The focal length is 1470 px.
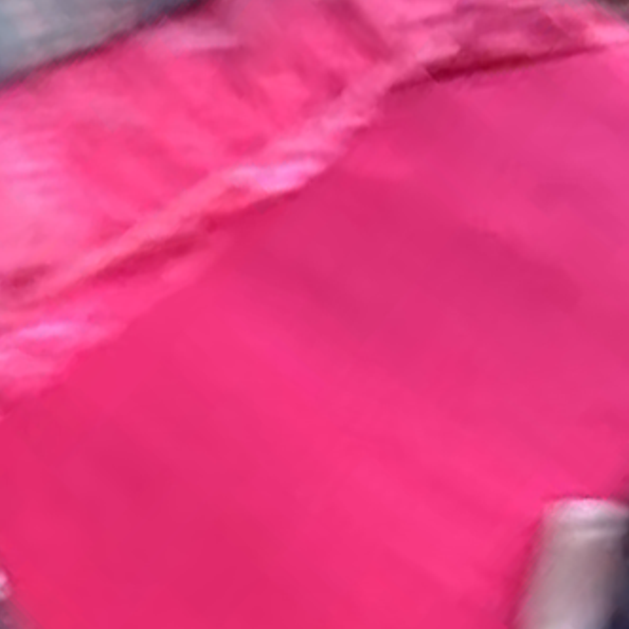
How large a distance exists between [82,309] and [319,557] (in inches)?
9.05

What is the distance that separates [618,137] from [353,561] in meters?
0.473

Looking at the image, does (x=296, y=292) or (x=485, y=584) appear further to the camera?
(x=296, y=292)

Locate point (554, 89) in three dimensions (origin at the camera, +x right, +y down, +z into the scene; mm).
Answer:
(179, -167, 1107)

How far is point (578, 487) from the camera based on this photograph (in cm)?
77.5

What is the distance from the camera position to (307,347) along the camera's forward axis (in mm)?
855

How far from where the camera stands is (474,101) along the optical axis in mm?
1091

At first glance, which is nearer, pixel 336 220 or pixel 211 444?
pixel 211 444

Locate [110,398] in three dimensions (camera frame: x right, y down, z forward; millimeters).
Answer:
(-111, 46, 799)

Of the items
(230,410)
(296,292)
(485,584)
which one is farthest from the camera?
(296,292)

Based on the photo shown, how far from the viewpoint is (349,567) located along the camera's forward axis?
718 mm

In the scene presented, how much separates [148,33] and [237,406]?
273 mm

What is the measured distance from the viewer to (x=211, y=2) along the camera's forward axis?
968mm

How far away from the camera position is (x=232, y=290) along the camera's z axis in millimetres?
879

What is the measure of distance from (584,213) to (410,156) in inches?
4.88

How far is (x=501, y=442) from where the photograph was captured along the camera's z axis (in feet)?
2.640

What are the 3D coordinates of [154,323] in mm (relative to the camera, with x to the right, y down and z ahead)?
(-92, 5, 846)

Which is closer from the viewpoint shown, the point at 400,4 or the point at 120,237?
the point at 120,237

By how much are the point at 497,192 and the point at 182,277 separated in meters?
0.232

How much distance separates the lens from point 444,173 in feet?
3.262

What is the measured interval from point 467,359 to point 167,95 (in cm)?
24.2

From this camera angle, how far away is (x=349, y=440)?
791 millimetres

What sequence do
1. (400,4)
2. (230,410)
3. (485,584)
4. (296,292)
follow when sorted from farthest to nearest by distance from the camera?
1. (400,4)
2. (296,292)
3. (230,410)
4. (485,584)
